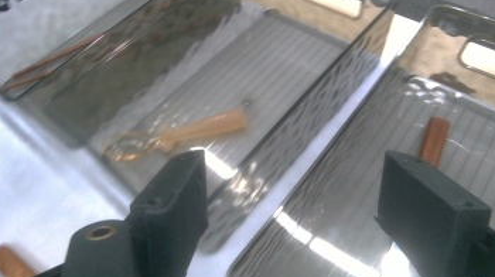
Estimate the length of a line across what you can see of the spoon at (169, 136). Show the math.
True span ≈ 13.8 cm
Opposite edges: (103, 152), (246, 119)
Apparent span = √((246 - 103)² + (152 - 119)²) = 147 px
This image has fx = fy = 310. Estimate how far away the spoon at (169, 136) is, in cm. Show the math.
Distance = focal length × true span / apparent span = 310 × 13.8 / 147 = 29.1 cm
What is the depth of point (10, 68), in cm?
34.5
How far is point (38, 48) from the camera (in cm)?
35.9
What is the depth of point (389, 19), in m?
0.263
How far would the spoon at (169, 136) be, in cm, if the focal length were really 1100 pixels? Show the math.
Distance = focal length × true span / apparent span = 1100 × 13.8 / 147 = 103.3 cm
